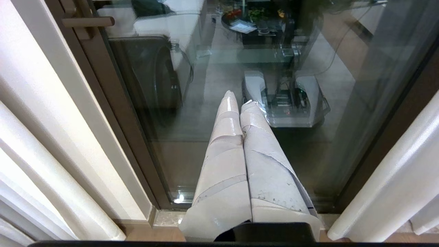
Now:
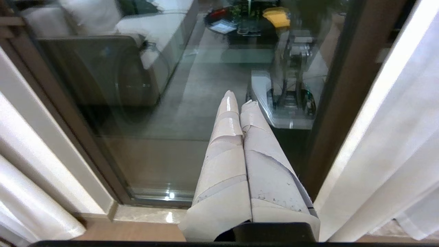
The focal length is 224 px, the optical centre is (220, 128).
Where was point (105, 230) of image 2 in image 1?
[145, 236]
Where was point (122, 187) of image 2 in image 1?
[164, 192]
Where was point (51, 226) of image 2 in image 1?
[96, 234]
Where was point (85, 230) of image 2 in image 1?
[125, 237]
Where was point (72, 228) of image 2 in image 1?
[114, 236]
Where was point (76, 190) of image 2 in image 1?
[121, 196]
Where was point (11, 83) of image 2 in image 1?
[77, 87]
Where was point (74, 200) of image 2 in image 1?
[117, 207]
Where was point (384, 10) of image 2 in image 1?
out of view
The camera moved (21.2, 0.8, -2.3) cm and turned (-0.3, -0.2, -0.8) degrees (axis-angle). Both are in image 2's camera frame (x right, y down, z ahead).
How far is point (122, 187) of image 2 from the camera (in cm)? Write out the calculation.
In image 1: (164, 192)
Lens distortion: small
Without the rotation = (164, 192) rotated by (0.3, 0.2, 0.8) degrees = (164, 190)
Disparity in x = 164 - 122 = 42 px
Pixels from centre = 164 - 220 = -56 px
Depth = (focal length * move right - pixels from centre * move ahead) / disparity = (224 * 21.2 - (-56) * (-2.3)) / 42 = (4748.8 - 128.8) / 42 = 4620 / 42 = 110.0 cm
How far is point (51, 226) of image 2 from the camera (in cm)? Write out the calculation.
In image 1: (96, 234)
Lens distortion: small
Without the rotation = (96, 234) rotated by (0.3, 0.2, 0.8) degrees = (96, 231)
Disparity in x = 96 - 51 = 45 px
Pixels from centre = 96 - 220 = -124 px
Depth = (focal length * move right - pixels from centre * move ahead) / disparity = (224 * 21.2 - (-124) * (-2.3)) / 45 = (4748.8 - 285.2) / 45 = 4463.6 / 45 = 99.2 cm
